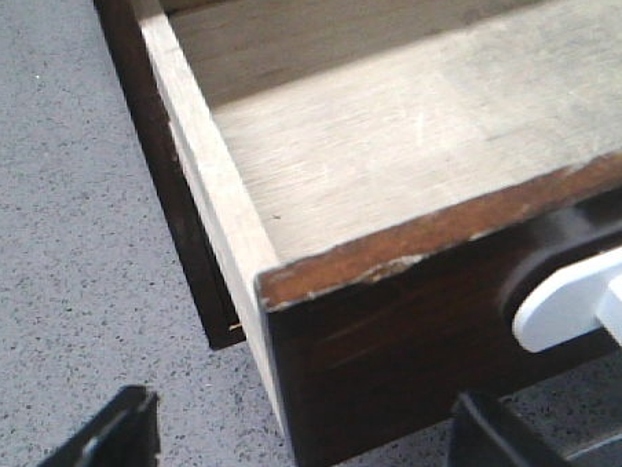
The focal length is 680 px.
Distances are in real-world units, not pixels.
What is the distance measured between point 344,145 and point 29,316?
0.216m

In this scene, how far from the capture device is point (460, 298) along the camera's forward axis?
0.456 ft

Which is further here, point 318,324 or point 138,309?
point 138,309

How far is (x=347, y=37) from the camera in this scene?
0.934ft

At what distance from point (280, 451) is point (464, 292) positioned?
7.46 inches

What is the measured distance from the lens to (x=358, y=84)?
271 mm

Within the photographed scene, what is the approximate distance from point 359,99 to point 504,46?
0.071 m

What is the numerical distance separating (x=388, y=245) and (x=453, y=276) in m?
0.016

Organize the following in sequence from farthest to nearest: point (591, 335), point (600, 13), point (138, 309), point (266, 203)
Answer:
1. point (138, 309)
2. point (600, 13)
3. point (266, 203)
4. point (591, 335)

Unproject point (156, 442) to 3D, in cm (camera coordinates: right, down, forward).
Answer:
(-2.5, 3.4, 11.1)

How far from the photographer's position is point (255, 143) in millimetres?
249

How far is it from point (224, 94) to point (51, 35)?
1.250 feet

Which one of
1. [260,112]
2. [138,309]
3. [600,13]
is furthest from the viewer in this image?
[138,309]

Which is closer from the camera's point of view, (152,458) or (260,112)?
(152,458)

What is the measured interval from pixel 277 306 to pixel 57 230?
0.327 m

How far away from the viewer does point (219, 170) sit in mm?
159

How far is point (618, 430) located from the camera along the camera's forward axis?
0.963 feet

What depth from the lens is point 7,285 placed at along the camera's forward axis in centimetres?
38.4

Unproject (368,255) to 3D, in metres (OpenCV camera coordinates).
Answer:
(0.011, 0.004, 0.125)

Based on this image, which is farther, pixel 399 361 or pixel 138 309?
pixel 138 309

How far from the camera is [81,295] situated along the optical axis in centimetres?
37.5

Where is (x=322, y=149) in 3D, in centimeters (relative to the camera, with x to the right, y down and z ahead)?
(0.4, -3.1, 24.8)

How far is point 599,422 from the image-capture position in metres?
0.297
